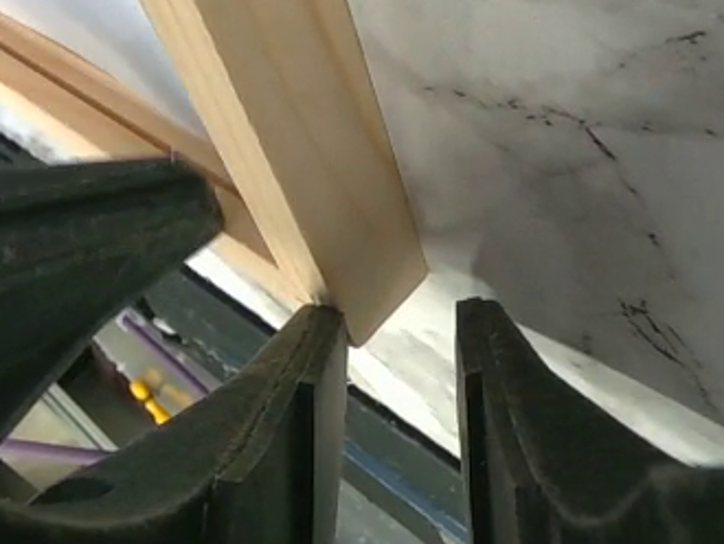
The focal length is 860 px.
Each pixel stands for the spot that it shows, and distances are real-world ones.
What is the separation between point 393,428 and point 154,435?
0.208 metres

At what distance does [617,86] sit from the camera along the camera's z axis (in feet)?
0.286

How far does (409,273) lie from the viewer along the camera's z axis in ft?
0.509

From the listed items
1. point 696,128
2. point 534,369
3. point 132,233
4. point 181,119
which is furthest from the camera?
point 181,119

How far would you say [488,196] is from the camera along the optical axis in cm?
12.5

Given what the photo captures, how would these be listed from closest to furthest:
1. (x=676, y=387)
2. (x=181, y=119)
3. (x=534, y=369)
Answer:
(x=534, y=369) < (x=676, y=387) < (x=181, y=119)

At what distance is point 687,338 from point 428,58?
5.2 centimetres

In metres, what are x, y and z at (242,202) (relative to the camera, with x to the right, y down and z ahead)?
(-0.022, -0.013, 0.160)

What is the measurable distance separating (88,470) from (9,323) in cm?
7.4

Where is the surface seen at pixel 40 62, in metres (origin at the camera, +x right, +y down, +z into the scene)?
(-0.082, -0.054, 0.224)

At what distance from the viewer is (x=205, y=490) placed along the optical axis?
7.2cm

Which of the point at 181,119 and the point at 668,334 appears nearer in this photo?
the point at 668,334

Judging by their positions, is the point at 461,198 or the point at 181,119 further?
the point at 181,119

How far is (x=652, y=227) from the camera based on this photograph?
0.102 m

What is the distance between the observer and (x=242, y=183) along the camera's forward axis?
128mm

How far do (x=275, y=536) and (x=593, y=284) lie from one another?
0.060m

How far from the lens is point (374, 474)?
354 mm

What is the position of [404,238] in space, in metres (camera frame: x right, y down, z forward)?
(0.008, -0.006, 0.149)

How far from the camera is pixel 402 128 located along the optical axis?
0.128 m

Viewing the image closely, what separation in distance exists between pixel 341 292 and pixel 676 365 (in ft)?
0.177

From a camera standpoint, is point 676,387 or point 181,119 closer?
point 676,387

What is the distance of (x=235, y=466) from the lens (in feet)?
0.261

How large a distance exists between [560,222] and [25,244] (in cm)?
8.0
